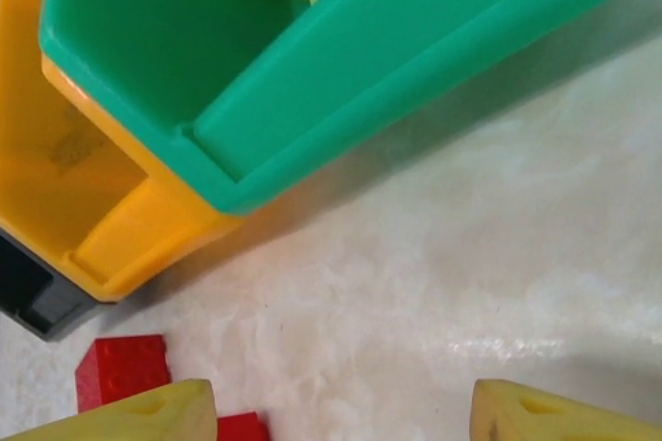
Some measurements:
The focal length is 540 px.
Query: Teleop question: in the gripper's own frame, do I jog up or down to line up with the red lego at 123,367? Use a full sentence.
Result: To aim directly at the red lego at 123,367, the end effector must shift, in its own frame, down.
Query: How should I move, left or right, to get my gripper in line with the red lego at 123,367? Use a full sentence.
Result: To center on the red lego at 123,367, the arm must translate left.
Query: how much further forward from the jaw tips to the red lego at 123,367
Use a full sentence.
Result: Projected onto the approach axis, the distance from the fingertips to the red lego at 123,367 comes to 12.0 cm.
